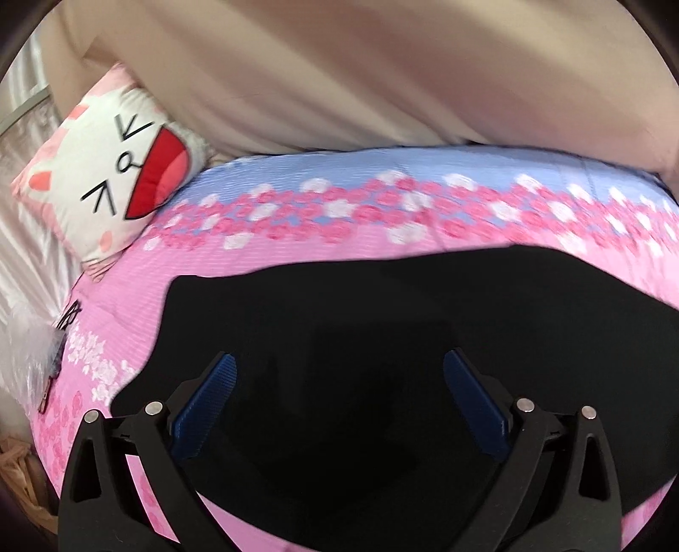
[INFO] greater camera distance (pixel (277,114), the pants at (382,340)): pixel (277,114)
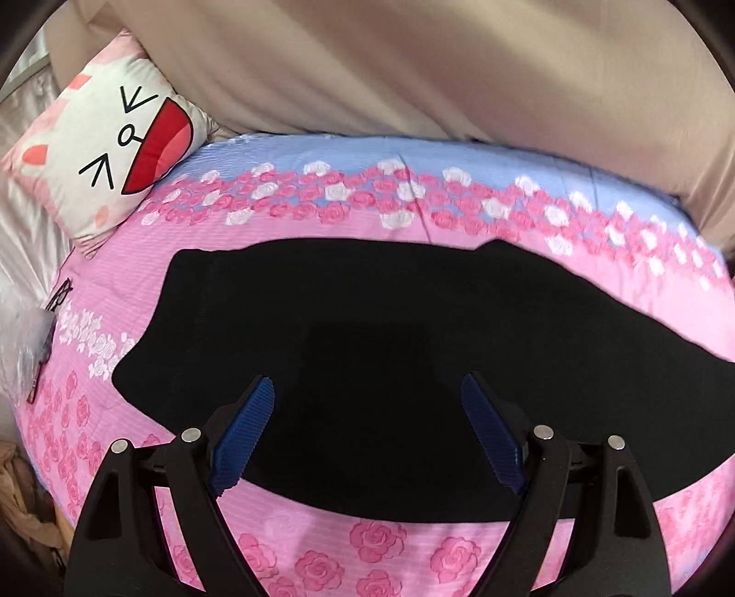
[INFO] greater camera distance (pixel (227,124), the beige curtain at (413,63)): pixel (227,124)
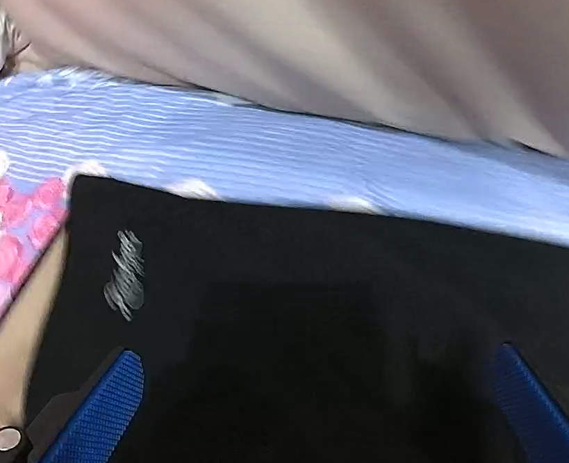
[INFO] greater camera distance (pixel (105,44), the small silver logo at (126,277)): pixel (105,44)
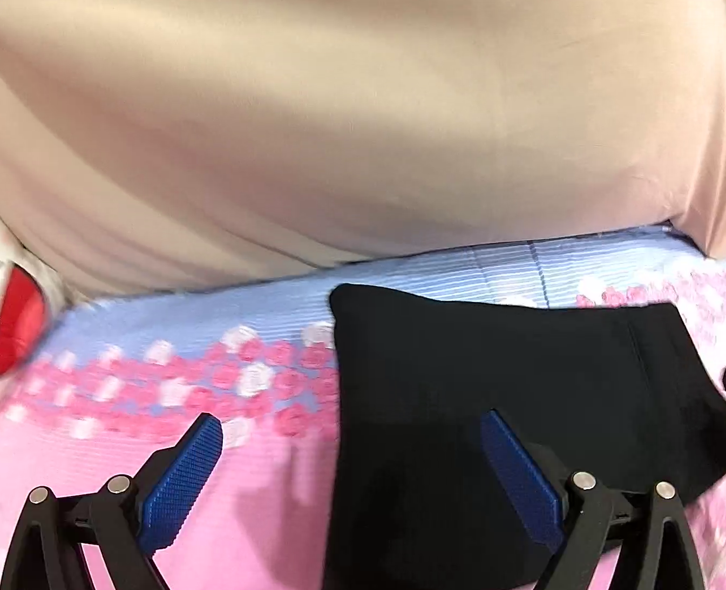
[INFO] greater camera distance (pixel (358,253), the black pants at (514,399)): pixel (358,253)
